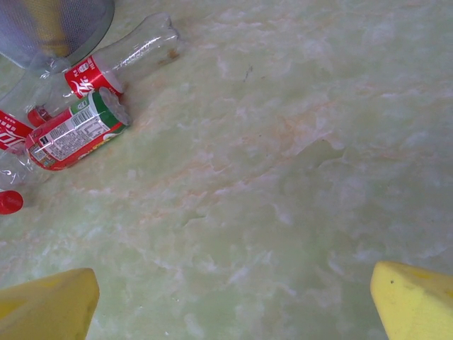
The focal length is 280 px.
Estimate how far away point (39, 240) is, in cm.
35.7
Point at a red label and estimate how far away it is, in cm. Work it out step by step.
Position in the image: (83, 78)
Edge pixels: (77, 95), (103, 75)
Span in pixels = sqrt((103 - 77)^2 + (95 - 75)^2) = 33 px
True span: about 4.4 cm
Depth = focal length * true span / span in pixels = 280 * 4.4 / 33 = 37.3 cm
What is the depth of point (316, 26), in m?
0.35
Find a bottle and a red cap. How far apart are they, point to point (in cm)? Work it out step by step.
Bottle: at (153, 44), depth: about 36.9 cm
Red cap: at (11, 201), depth: about 35.1 cm
Difference across the image: about 27.5 cm
Depth difference = 36.9 - 35.1 = 1.8 cm
Total distance = sqrt(difference across the image^2 + depth difference^2) = sqrt(27.5^2 + 1.8^2) = 27.6 cm
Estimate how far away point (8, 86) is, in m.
0.51
